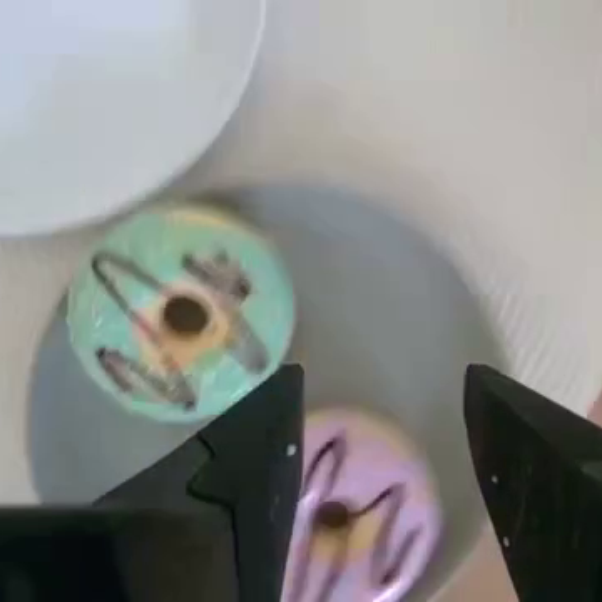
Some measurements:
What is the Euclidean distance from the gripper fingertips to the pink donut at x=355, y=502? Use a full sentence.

The pink donut at x=355, y=502 lies roughly 0.117 m from the fingertips.

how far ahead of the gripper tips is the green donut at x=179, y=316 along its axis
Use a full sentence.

The gripper's remaining advance to be level with the green donut at x=179, y=316 is 0.088 m.

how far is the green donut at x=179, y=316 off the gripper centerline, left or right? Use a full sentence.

To be in line with the green donut at x=179, y=316, the fingertips should slide 0.071 m left.

